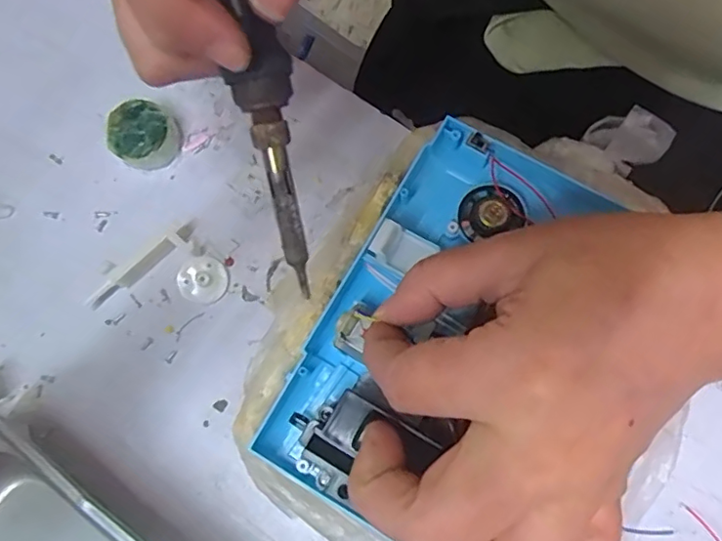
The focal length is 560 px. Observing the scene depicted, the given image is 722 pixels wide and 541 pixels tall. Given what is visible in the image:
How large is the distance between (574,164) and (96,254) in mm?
236

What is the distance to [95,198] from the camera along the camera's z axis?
0.955 feet

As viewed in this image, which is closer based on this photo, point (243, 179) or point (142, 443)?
point (142, 443)

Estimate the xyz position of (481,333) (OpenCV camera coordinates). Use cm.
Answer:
(3.4, 1.8, 15.5)

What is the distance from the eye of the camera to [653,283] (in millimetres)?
153

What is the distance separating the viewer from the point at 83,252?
28.6 cm

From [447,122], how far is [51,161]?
20.8cm

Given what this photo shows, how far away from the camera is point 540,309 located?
153 mm

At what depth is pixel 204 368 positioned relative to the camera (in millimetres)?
269

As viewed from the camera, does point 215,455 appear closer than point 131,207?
Yes

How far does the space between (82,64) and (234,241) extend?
13.5 cm

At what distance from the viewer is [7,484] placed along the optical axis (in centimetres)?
25.0

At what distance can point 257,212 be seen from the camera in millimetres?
285

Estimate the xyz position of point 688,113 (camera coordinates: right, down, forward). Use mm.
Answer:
(208, -99, 344)

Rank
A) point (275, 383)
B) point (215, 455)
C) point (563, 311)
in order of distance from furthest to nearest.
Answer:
point (215, 455) → point (275, 383) → point (563, 311)

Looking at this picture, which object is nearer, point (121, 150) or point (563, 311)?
point (563, 311)

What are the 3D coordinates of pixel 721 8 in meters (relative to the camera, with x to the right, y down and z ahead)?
(0.135, -0.098, 0.203)

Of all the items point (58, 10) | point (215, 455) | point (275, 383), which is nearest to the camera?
point (275, 383)

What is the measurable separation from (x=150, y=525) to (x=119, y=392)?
0.062 m

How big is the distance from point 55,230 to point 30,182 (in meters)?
0.030

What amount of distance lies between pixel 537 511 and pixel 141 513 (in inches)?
7.08

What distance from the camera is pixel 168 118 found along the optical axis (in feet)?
0.934

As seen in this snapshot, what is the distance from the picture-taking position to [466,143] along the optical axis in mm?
238
